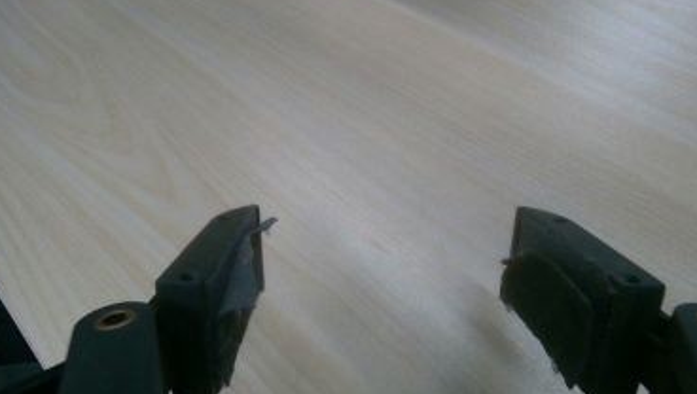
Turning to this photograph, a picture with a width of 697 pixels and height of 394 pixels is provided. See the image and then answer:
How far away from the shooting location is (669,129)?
146 mm

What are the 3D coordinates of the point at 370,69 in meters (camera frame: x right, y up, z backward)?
(0.009, 0.053, -0.173)

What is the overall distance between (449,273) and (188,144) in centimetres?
11.0

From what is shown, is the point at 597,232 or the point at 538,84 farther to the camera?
the point at 538,84

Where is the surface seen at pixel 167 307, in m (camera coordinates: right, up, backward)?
(-0.028, -0.017, -0.064)

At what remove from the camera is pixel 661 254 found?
0.124m

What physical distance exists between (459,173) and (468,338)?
2.21 inches

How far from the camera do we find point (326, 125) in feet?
0.527

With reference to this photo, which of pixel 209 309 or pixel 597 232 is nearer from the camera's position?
pixel 209 309

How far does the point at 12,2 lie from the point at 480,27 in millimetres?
245

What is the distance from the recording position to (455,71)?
0.168m

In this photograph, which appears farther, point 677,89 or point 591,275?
point 677,89

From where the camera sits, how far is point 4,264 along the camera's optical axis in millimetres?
144

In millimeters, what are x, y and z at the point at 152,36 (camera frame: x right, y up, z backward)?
(-94, 77, -197)

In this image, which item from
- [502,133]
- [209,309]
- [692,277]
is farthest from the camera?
[502,133]

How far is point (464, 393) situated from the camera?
111 mm

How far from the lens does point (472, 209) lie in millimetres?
138

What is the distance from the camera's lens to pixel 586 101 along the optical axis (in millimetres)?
155

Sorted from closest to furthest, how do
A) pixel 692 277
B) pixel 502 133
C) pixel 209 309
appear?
pixel 209 309, pixel 692 277, pixel 502 133

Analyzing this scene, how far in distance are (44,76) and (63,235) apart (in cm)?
9.1

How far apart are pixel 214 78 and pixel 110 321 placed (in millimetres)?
138

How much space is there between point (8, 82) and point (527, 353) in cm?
24.3

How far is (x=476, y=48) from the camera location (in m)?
0.173
